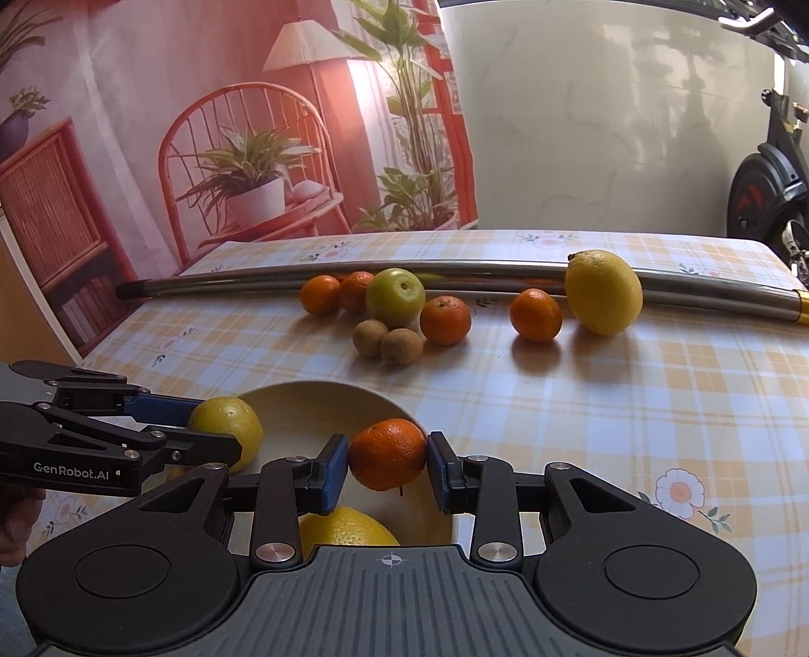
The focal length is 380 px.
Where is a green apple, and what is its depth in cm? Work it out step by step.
Location: (396, 297)
Opposite edges: (380, 321), (410, 273)
Size in the image = sqrt((410 - 380)^2 + (321 - 273)^2) = 57 px
Physical size ≈ 4.5 cm
Distance from the camera = focal length * physical size / size in the image = 380 * 4.5 / 57 = 30.0 cm
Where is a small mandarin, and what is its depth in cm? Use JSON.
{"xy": [388, 454], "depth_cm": 13.4}
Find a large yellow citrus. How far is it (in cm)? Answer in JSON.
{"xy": [347, 526], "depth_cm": 12.5}
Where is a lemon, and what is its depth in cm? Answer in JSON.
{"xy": [603, 292], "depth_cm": 21.8}
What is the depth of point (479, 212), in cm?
132.2
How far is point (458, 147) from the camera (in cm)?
103.9
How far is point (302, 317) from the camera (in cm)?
35.8
